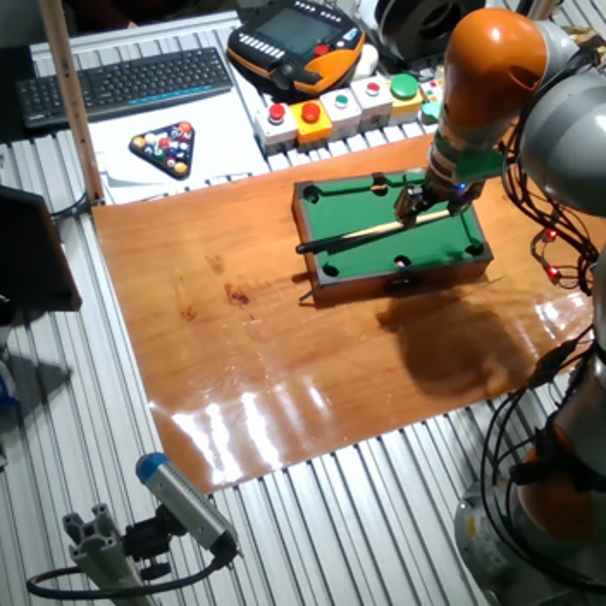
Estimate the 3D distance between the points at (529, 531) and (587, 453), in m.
0.147
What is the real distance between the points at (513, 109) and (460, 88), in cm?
7.4
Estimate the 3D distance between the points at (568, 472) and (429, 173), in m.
0.512
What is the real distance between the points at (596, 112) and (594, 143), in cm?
3.6
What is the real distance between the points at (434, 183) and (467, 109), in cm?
20.1
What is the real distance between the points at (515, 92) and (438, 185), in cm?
25.0
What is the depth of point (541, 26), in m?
1.003
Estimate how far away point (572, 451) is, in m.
0.922
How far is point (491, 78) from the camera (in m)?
0.959
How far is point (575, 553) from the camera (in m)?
0.991
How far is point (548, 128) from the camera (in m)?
0.861
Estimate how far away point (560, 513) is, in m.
0.947
